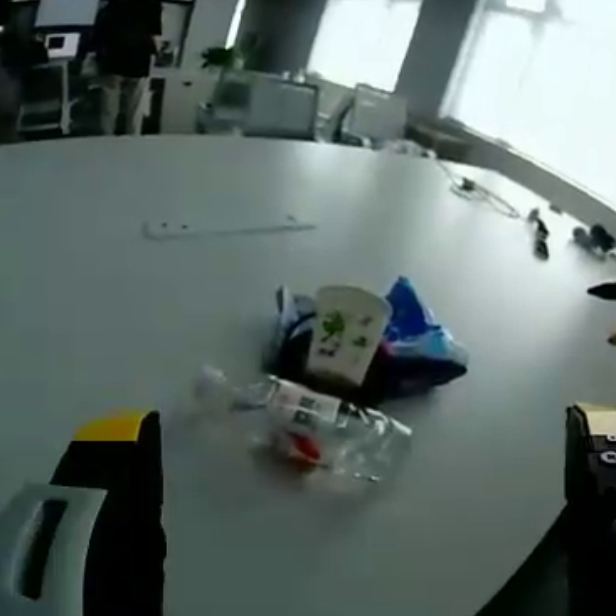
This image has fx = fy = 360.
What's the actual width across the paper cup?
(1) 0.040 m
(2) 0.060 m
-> 2
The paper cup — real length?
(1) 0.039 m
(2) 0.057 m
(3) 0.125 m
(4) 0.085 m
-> 4
